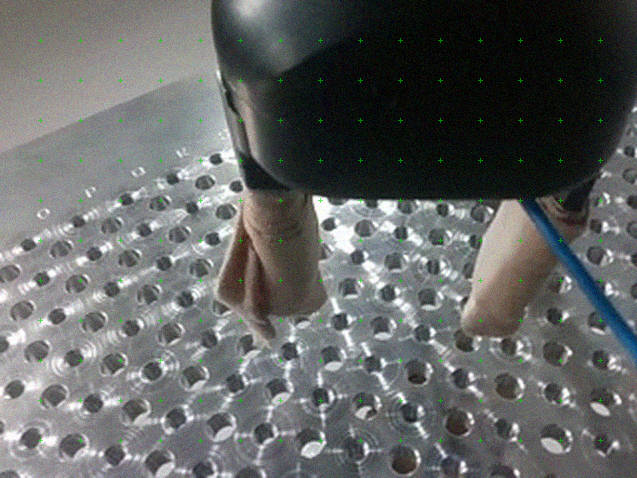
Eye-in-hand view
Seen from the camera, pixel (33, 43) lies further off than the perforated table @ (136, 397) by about 14 cm.
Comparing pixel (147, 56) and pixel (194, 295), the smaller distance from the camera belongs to pixel (194, 295).
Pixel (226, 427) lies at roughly 19 cm from the camera.
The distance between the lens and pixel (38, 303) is 23 cm.
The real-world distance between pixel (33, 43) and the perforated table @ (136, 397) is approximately 23 cm.
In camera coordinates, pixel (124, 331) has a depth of 21 cm.
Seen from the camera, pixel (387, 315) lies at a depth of 20 cm.
